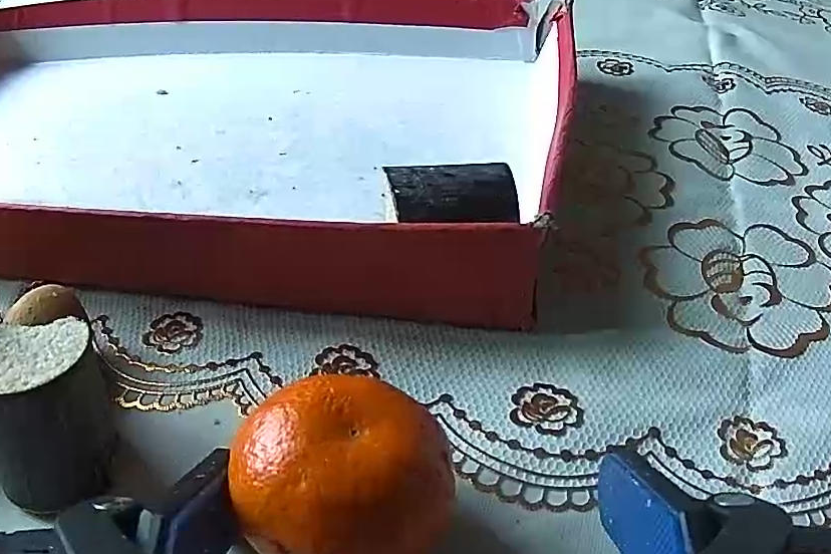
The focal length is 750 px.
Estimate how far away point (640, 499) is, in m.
0.113
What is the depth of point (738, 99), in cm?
32.2
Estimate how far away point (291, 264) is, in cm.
19.5
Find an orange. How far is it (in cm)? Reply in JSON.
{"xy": [342, 487], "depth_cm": 12.5}
